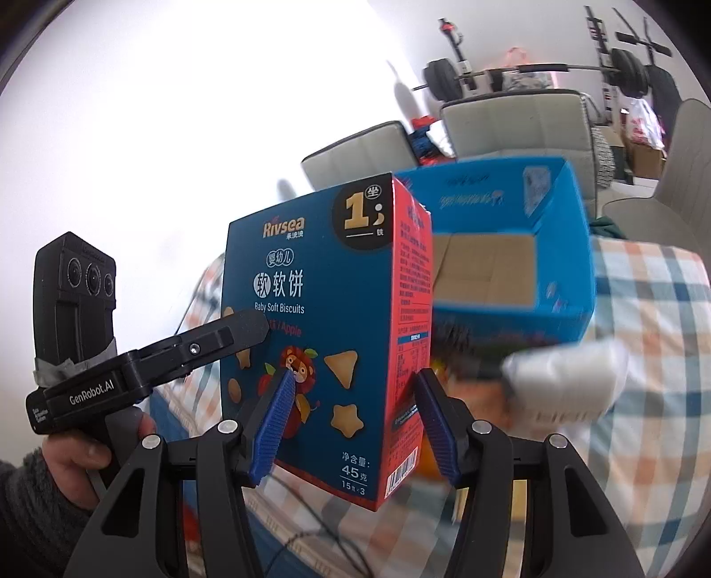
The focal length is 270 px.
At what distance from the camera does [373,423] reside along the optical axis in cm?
10.4

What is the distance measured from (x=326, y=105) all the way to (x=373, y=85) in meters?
0.478

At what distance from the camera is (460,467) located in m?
0.064

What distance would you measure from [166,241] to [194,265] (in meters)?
0.123

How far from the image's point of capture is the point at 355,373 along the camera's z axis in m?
0.109

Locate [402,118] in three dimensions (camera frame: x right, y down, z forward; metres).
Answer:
(0.318, -1.195, 1.492)

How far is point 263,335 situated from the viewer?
136mm

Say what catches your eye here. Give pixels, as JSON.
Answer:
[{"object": "white packet", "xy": [564, 382]}]

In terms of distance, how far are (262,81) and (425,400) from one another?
121.3 cm

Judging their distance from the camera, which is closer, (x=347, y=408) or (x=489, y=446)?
(x=489, y=446)

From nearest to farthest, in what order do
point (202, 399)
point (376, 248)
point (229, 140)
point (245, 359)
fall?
point (376, 248), point (245, 359), point (202, 399), point (229, 140)

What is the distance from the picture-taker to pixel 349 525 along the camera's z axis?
23.0cm

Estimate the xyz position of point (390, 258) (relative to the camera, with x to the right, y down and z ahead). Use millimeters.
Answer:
(14, -16, 103)

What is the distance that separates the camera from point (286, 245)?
13.5 centimetres

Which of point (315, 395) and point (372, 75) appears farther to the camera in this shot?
point (372, 75)

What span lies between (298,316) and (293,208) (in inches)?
2.21

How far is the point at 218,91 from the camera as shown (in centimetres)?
68.0

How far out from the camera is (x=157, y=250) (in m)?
0.662
